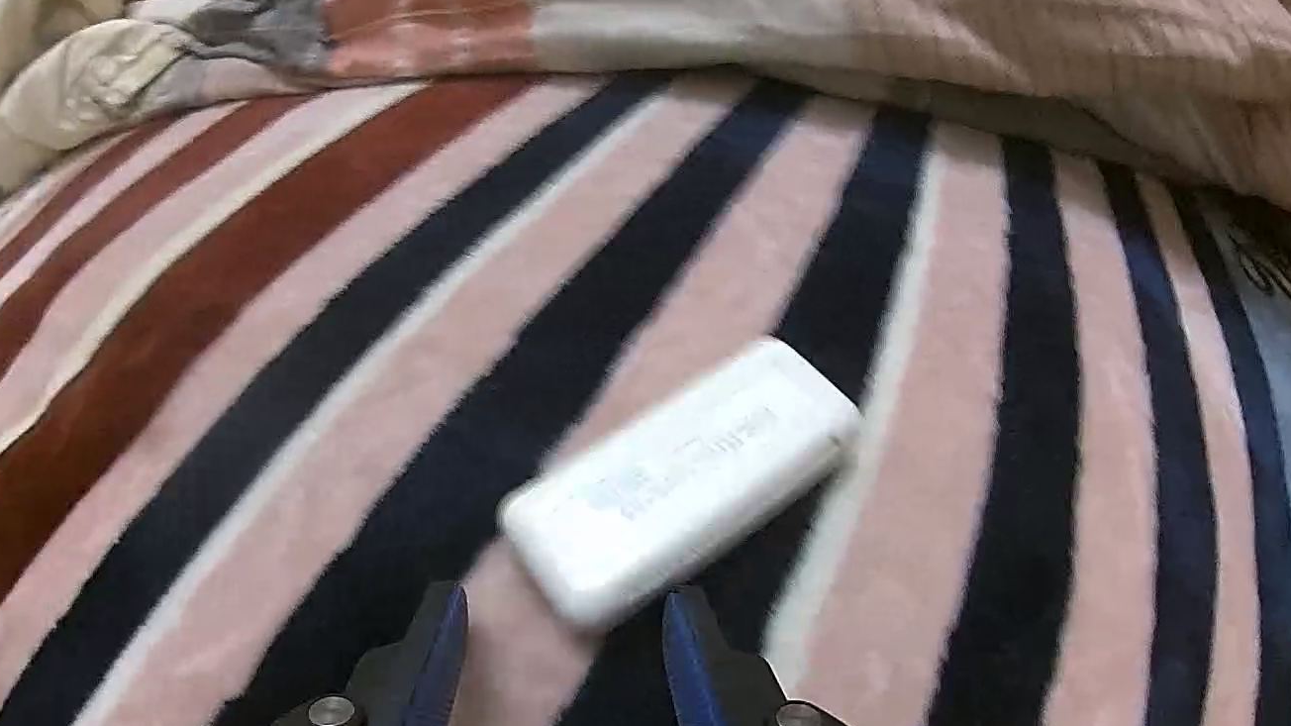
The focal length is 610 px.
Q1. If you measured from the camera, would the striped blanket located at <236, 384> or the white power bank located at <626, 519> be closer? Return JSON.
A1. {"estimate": "white power bank"}

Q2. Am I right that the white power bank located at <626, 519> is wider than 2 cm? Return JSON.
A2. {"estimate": true}

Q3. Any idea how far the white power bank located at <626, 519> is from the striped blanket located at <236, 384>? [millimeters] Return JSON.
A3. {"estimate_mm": 137}

